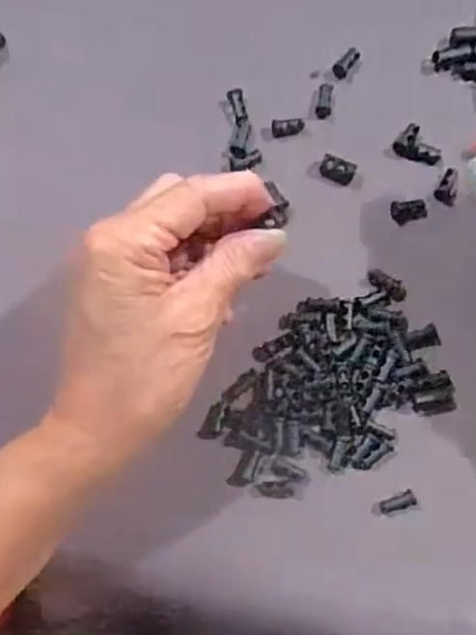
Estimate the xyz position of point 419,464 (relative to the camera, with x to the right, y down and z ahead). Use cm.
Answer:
(8.8, 7.2, 31.3)

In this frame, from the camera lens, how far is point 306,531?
298 millimetres

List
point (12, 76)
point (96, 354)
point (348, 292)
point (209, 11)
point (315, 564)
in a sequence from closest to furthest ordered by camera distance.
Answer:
1. point (96, 354)
2. point (315, 564)
3. point (348, 292)
4. point (12, 76)
5. point (209, 11)

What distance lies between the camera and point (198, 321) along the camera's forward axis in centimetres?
26.4

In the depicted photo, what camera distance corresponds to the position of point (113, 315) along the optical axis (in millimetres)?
249

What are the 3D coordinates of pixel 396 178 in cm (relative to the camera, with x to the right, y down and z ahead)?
(8.2, -6.9, 36.3)

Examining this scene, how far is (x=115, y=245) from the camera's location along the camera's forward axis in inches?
10.04

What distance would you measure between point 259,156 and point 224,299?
0.365 feet

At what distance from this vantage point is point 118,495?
29.5 centimetres

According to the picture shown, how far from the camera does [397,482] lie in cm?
30.9

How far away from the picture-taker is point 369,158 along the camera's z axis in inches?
14.51

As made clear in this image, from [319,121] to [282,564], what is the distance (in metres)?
0.228

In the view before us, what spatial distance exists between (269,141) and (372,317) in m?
0.107

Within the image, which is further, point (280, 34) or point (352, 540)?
point (280, 34)

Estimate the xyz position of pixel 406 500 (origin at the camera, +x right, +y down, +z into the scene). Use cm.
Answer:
(8.0, 8.8, 30.4)

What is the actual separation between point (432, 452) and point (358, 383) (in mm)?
49

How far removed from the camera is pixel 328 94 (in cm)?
37.1

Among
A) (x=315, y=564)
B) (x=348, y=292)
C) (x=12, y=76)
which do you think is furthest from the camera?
(x=12, y=76)

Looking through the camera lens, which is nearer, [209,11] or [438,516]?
[438,516]

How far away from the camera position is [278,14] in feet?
2.395

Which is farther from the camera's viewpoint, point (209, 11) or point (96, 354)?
point (209, 11)

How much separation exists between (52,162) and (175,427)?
1.429 feet

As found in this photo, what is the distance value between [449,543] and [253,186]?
0.184 metres
